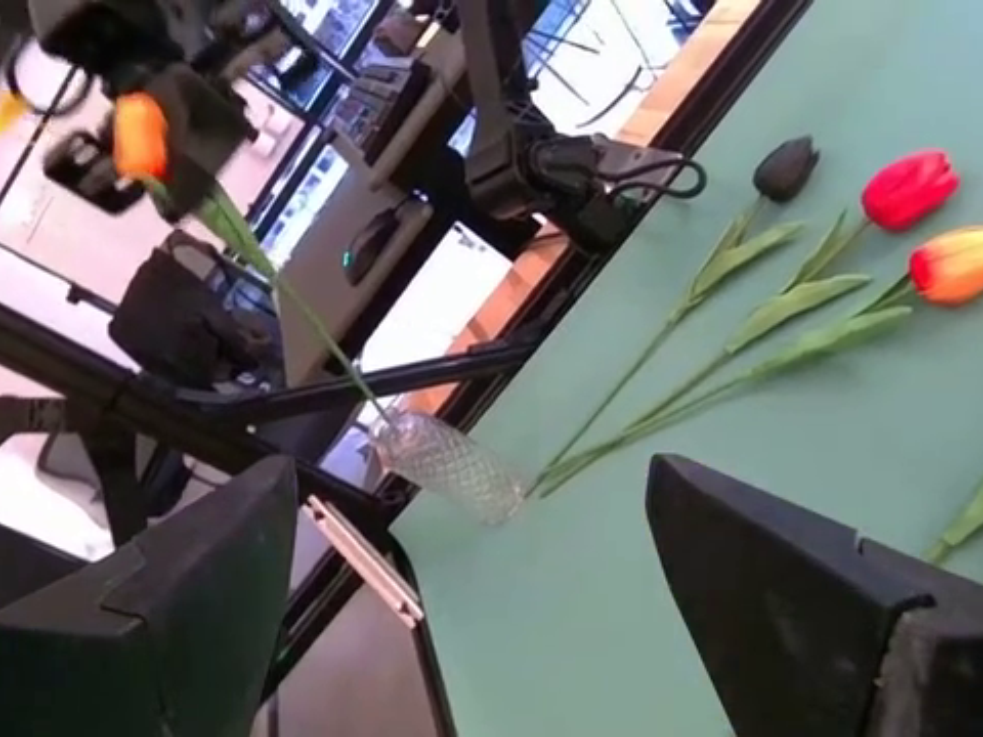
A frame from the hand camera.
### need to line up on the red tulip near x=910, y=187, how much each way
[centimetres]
right 26.6, up 2.0

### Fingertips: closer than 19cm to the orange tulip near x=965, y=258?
No.

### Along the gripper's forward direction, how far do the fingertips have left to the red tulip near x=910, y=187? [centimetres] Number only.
29.3

